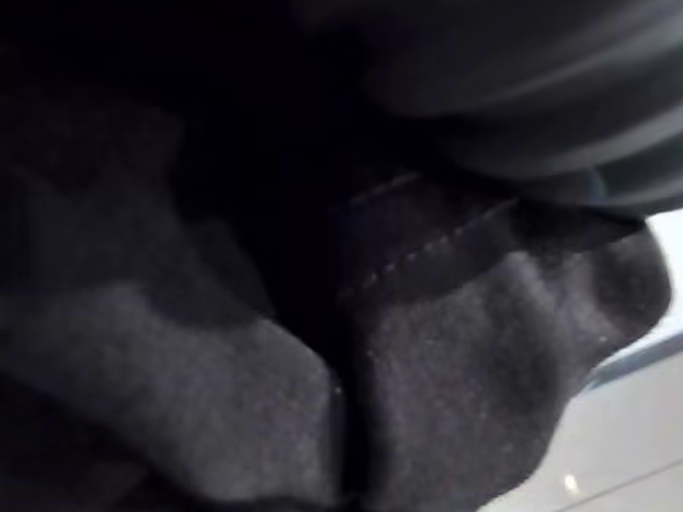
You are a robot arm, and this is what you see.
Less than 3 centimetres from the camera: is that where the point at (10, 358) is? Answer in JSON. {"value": false}
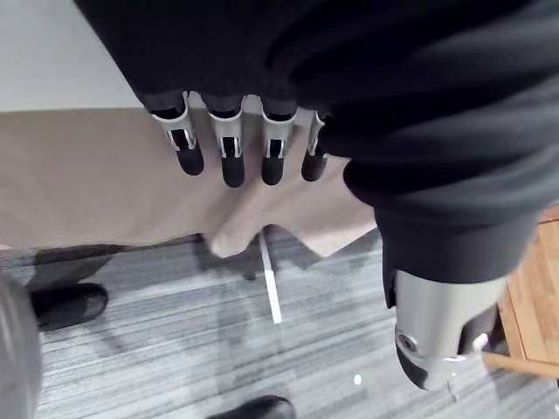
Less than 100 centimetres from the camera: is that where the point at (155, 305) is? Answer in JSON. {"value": true}
